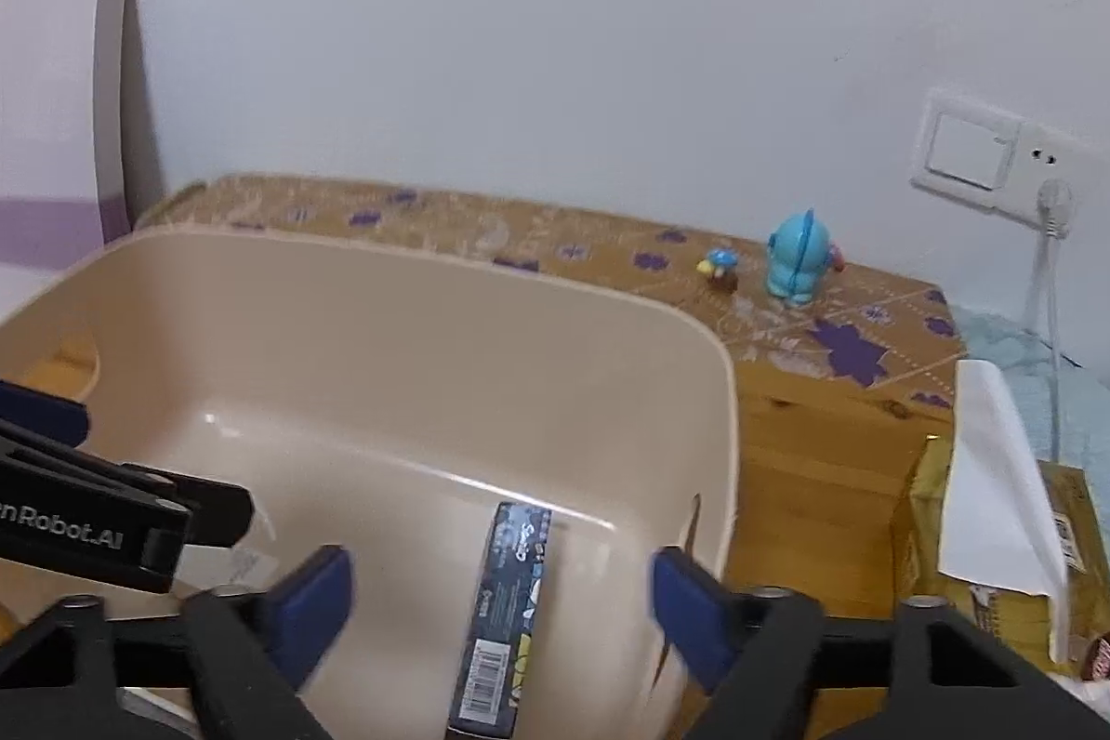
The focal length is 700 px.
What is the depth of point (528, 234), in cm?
57.4
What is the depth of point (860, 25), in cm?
44.7
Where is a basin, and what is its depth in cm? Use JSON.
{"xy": [427, 338], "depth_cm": 31.0}
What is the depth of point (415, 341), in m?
0.31
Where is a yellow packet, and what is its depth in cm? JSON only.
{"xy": [1087, 551], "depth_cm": 22.4}
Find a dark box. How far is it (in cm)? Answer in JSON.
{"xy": [503, 619], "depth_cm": 26.0}
